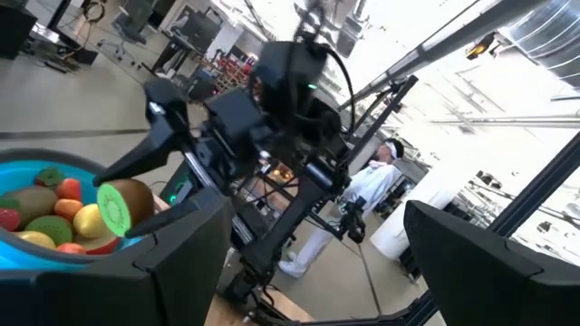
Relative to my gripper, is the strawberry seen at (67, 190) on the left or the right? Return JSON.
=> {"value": "left"}
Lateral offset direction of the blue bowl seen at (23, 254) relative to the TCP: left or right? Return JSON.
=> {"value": "left"}
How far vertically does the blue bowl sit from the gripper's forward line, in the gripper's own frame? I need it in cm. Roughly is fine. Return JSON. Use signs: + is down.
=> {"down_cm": 12}
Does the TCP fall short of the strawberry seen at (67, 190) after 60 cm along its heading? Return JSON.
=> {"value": false}
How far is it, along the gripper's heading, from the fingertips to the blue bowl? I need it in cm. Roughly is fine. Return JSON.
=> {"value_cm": 14}
